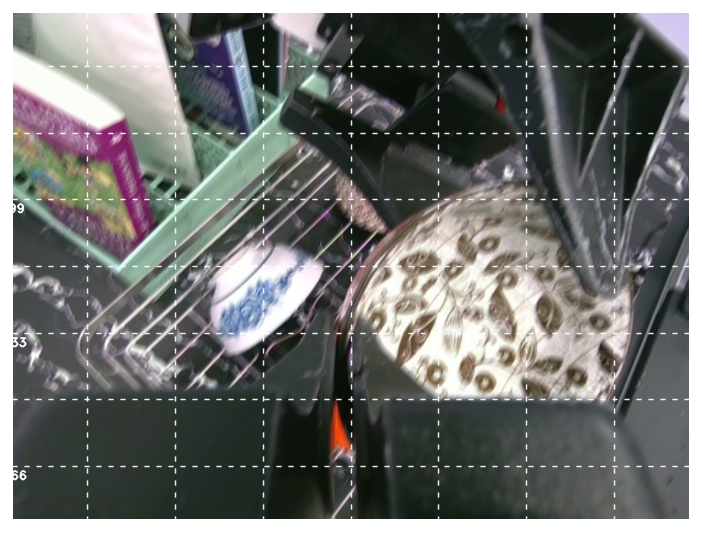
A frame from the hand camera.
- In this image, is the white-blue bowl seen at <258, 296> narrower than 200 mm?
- yep
